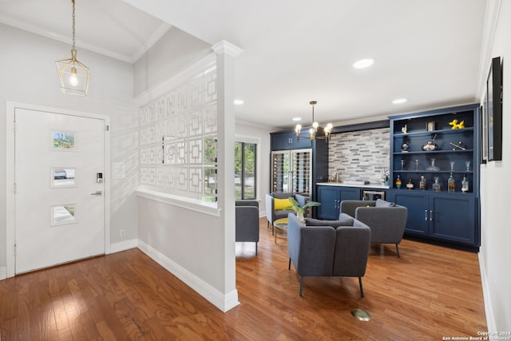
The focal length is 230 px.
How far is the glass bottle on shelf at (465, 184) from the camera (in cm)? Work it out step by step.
Edge pixels: (465, 174), (465, 192)
True size: about 30.5 cm
Size in the image = 192 - 174 = 18 px
Distance from the camera = focal length * true size / size in the image = 230 * 30.5 / 18 = 389.7 cm
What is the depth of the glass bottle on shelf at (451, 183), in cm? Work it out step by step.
Edge pixels: (451, 172), (451, 191)
True size: about 34.4 cm
Size in the image = 191 - 172 = 19 px
Distance from the camera = focal length * true size / size in the image = 230 * 34.4 / 19 = 416.4 cm
